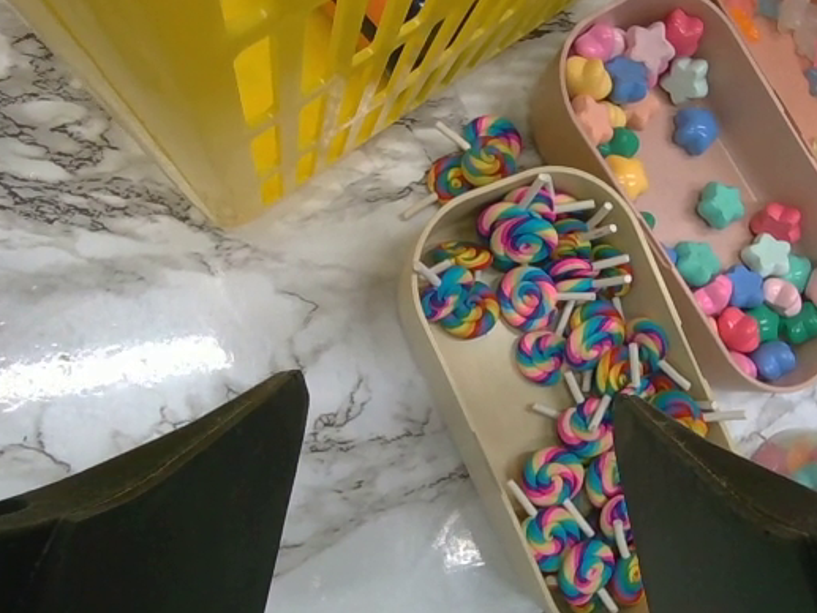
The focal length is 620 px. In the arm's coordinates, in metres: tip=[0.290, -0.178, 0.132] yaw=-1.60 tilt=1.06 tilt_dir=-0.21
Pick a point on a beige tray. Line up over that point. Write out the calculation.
Beige tray: pixel (478, 387)
Spot straight below the gripper: (379, 419)
Gap right in the image ≈ 0.041 m
Gap up in the image ≈ 0.014 m
Image right, in the arm's axes = (cos(yaw), sin(yaw)) = (cos(-1.60), sin(-1.60)) = (-0.029, -1.000)
Image up, in the arm's axes = (-sin(yaw), cos(yaw)) = (1.000, -0.029)
Move = gap right * image right + gap up * image up = 0.041 * (-0.029, -1.000) + 0.014 * (1.000, -0.029) = (0.013, -0.041) m
Target = tip + move = (0.290, -0.178) + (0.013, -0.041) = (0.303, -0.219) m
Length of the move = sqrt(0.013^2 + (-0.041)^2) = 0.043 m
Lined up before moving (within 0.02 m)? 0.043 >= 0.02, so no
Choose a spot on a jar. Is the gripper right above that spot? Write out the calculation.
Jar: pixel (808, 455)
Spot straight below the gripper: (379, 419)
Gap right in the image ≈ 0.193 m
Gap up in the image ≈ -0.016 m
Image right, in the arm's axes = (cos(yaw), sin(yaw)) = (cos(-1.60), sin(-1.60)) = (-0.029, -1.000)
Image up, in the arm's axes = (-sin(yaw), cos(yaw)) = (1.000, -0.029)
Move = gap right * image right + gap up * image up = 0.193 * (-0.029, -1.000) + (-0.016) * (1.000, -0.029) = (-0.022, -0.193) m
Target = tip + move = (0.290, -0.178) + (-0.022, -0.193) = (0.268, -0.371) m
Length of the move = sqrt((-0.022)^2 + (-0.193)^2) = 0.194 m
Lined up (within 0.02 m)? 0.194 >= 0.02, so no
